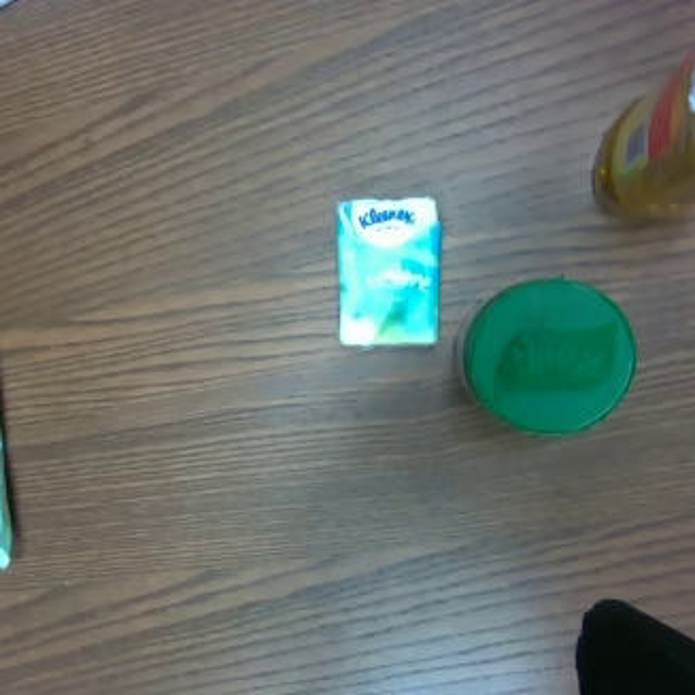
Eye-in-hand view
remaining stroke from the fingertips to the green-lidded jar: 19cm
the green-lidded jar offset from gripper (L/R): right: 12cm
